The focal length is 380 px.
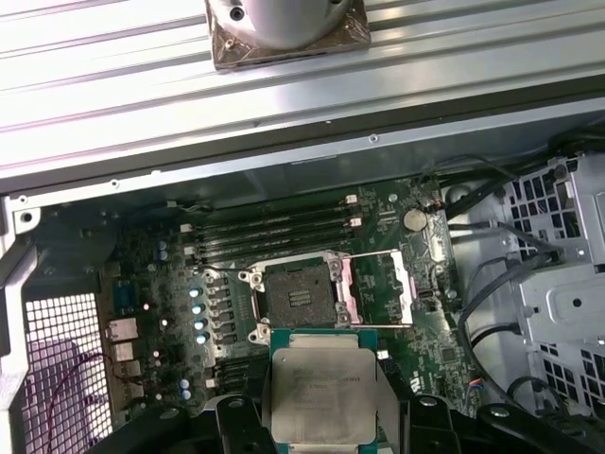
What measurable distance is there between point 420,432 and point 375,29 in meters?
0.385

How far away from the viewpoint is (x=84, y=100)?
37.5cm

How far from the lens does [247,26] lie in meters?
0.350

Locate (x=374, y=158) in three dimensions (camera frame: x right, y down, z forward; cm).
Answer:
(5.1, -5.0, 25.7)

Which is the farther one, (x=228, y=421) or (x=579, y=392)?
(x=579, y=392)

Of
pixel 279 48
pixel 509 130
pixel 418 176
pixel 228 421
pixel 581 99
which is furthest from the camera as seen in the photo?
pixel 279 48

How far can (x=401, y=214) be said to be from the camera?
0.341 metres

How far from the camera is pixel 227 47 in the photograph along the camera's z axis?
1.214ft

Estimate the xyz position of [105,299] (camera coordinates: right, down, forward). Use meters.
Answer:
(-0.165, 0.058, 0.316)

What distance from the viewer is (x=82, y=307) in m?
0.286

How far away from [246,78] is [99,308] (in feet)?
0.836

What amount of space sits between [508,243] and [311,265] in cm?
18.5

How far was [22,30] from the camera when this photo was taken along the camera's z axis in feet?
1.230

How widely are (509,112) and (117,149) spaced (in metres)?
0.339

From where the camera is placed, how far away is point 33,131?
36.7 cm

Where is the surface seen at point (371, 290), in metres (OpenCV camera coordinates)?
(0.063, 0.053, 0.336)

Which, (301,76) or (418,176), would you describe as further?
(301,76)

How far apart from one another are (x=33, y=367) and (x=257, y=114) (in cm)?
27.4

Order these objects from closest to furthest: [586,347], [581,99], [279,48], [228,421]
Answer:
[228,421]
[581,99]
[586,347]
[279,48]

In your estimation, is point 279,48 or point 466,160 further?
point 279,48

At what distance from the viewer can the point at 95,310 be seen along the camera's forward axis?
11.83 inches

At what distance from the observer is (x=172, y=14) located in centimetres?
38.7

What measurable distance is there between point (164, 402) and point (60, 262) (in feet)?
0.520
